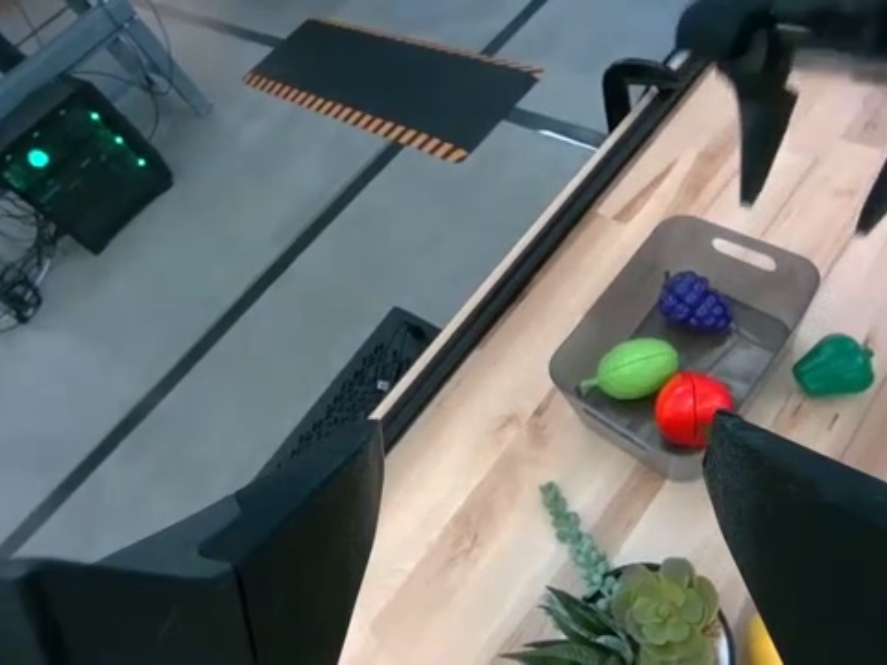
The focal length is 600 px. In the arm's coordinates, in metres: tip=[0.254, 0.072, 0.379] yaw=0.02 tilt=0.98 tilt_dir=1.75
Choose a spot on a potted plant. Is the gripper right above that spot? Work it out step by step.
Potted plant: at (645, 619)
Going straight down, the gripper lands: below the picture
Gap right in the picture ≈ 0.013 m
Gap up in the picture ≈ 0.022 m
Picture right, in the arm's axes = (cos(yaw), sin(yaw)) = (cos(0.02), sin(0.02)) = (1.000, 0.020)
Picture up, in the arm's axes = (-sin(yaw), cos(yaw)) = (-0.020, 1.000)
Move = gap right × picture right + gap up × picture up = 0.013 × (1.000, 0.020) + 0.022 × (-0.020, 1.000) = (0.013, 0.022) m
Target = tip + move = (0.254, 0.072) + (0.013, 0.022) = (0.267, 0.094) m
Length of the move = √(0.013² + 0.022²) = 0.026 m
Lined up (within 0.02 m)? 0.026 ≥ 0.02, so no
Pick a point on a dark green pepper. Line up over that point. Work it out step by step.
Dark green pepper: at (834, 368)
Going straight down, the gripper lands: below the picture
Gap right in the picture ≈ 0.180 m
Gap up in the picture ≈ 0.194 m
Picture right, in the arm's axes = (cos(yaw), sin(yaw)) = (cos(0.02), sin(0.02)) = (1.000, 0.020)
Picture up, in the arm's axes = (-sin(yaw), cos(yaw)) = (-0.020, 1.000)
Move = gap right × picture right + gap up × picture up = 0.180 × (1.000, 0.020) + 0.194 × (-0.020, 1.000) = (0.176, 0.198) m
Target = tip + move = (0.254, 0.072) + (0.176, 0.198) = (0.430, 0.270) m
Length of the move = √(0.176² + 0.198²) = 0.265 m
Lined up already (within 0.02 m)? 0.265 ≥ 0.02, so no
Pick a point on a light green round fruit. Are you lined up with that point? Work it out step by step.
Light green round fruit: at (640, 362)
Going straight down, the gripper lands: below the picture
Gap right in the picture ≈ 0.038 m
Gap up in the picture ≈ 0.219 m
Picture right, in the arm's axes = (cos(yaw), sin(yaw)) = (cos(0.02), sin(0.02)) = (1.000, 0.020)
Picture up, in the arm's axes = (-sin(yaw), cos(yaw)) = (-0.020, 1.000)
Move = gap right × picture right + gap up × picture up = 0.038 × (1.000, 0.020) + 0.219 × (-0.020, 1.000) = (0.034, 0.220) m
Target = tip + move = (0.254, 0.072) + (0.034, 0.220) = (0.288, 0.292) m
Length of the move = √(0.034² + 0.220²) = 0.223 m
Lined up (within 0.02 m)? 0.223 ≥ 0.02, so no
